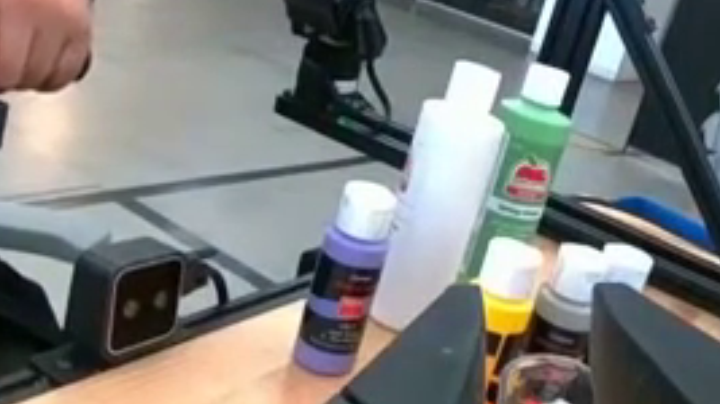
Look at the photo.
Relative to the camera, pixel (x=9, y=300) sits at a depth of 831mm.
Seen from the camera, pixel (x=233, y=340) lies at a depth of 480mm.
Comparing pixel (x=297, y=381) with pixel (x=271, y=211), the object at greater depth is pixel (x=271, y=211).
